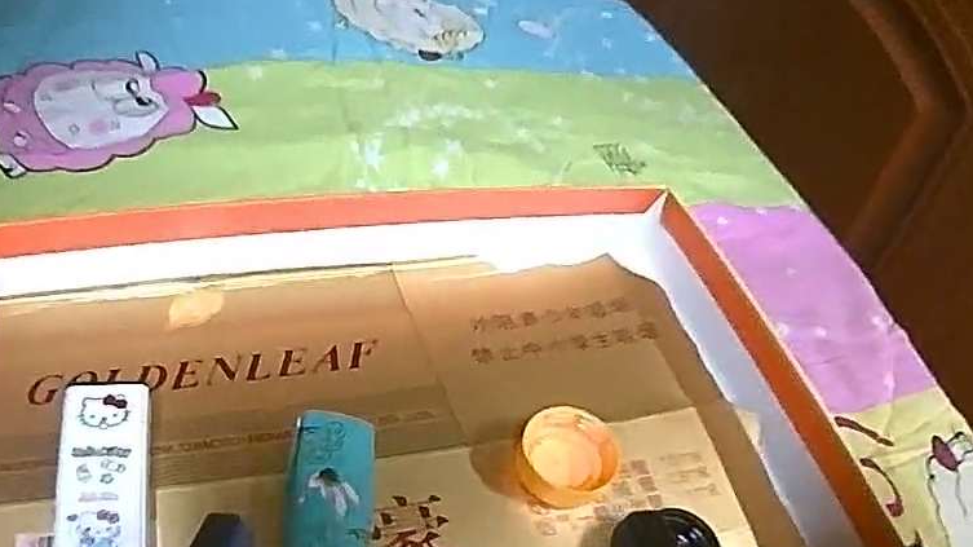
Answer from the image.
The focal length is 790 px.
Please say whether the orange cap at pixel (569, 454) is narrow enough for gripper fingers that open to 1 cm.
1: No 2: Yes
1
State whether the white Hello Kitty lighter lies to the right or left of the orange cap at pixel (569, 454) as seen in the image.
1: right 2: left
2
